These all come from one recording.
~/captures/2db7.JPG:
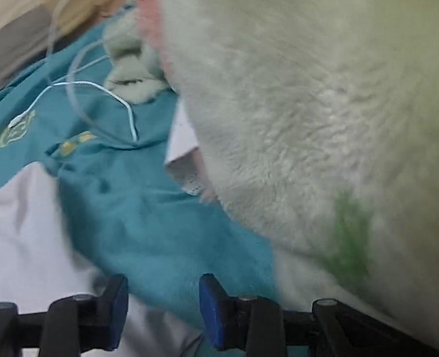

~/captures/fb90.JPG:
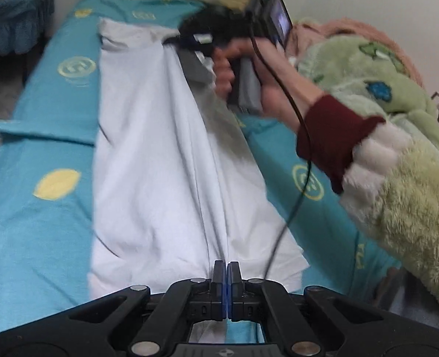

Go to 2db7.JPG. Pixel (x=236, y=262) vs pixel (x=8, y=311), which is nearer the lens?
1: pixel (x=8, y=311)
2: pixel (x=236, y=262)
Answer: 1
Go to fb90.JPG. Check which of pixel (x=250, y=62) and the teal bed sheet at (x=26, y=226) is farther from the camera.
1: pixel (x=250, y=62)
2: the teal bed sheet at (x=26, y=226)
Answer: 1
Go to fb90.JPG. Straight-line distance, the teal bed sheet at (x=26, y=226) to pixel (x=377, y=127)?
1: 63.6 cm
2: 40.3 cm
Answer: 2
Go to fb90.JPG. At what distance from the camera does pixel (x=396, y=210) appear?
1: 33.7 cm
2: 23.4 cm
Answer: 2
